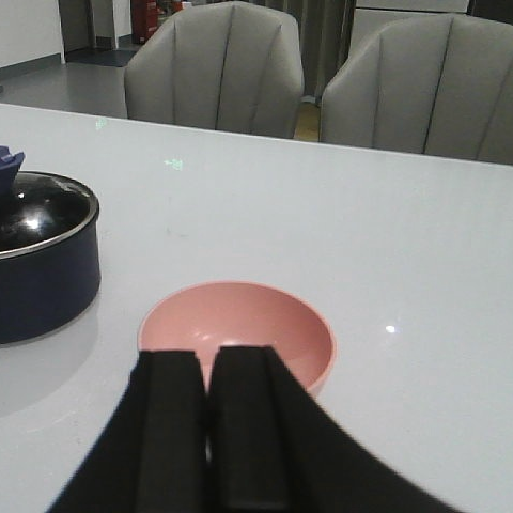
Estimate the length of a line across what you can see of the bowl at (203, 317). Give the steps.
Real size ≈ 13.1 cm
Opposite edges: (142, 324), (335, 344)
Size in pixels = sqrt((335 - 142)^2 + (344 - 324)^2) = 194 px
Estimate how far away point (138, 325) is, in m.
0.462
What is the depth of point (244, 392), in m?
0.092
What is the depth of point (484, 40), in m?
1.149
